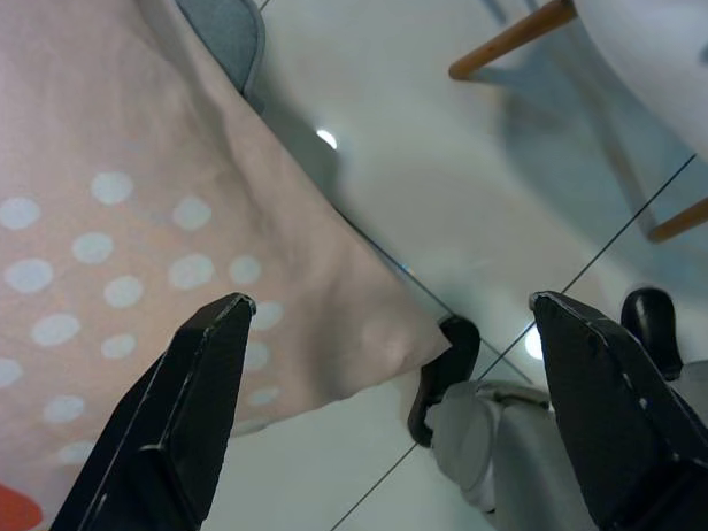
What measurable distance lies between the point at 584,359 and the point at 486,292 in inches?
24.63

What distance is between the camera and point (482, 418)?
0.348 m

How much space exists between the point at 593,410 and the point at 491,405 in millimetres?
273

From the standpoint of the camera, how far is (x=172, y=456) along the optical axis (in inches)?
2.80

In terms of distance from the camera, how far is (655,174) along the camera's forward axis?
0.658 metres

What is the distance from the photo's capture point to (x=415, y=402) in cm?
70.0

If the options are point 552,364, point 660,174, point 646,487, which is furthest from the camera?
point 660,174

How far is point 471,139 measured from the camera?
2.251ft

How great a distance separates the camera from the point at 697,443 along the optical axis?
0.066m

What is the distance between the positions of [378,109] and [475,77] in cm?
14.9

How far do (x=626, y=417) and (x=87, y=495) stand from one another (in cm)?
8.1

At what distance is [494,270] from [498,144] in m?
0.186

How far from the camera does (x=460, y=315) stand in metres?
0.695

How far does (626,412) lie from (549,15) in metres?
0.498

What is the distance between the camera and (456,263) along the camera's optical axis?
695 mm

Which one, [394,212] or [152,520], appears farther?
[394,212]

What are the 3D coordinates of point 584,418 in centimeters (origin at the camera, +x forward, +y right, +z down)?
(8.9, 4.4, 2.9)

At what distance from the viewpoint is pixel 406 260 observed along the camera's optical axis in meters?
0.699

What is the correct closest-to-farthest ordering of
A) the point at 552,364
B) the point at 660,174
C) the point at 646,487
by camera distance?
the point at 646,487
the point at 552,364
the point at 660,174

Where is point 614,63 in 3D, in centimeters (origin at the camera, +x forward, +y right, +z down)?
(31.9, 18.0, -14.0)

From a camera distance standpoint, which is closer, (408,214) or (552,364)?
(552,364)

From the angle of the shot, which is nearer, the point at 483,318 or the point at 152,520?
the point at 152,520

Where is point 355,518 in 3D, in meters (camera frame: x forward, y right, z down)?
(0.731, 0.003, 0.393)
